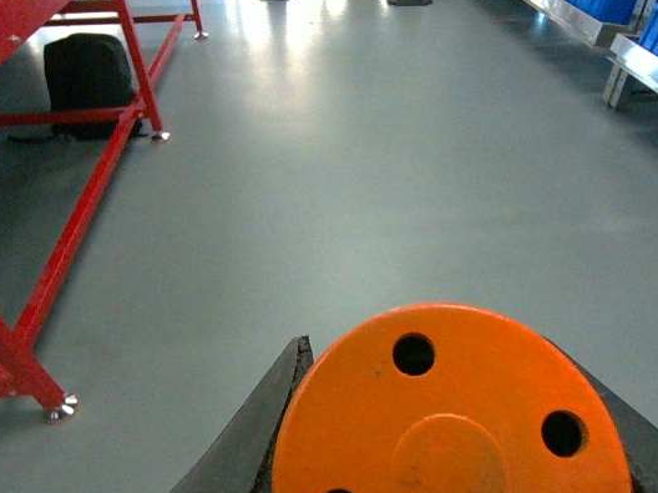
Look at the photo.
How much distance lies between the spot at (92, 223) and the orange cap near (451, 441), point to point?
197.8 cm
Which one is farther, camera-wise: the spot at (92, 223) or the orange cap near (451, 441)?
the spot at (92, 223)
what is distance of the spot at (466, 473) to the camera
6.0 cm
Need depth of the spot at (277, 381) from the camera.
7.8 cm
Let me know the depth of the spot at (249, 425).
7.1 cm
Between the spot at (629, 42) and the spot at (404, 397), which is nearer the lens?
the spot at (404, 397)
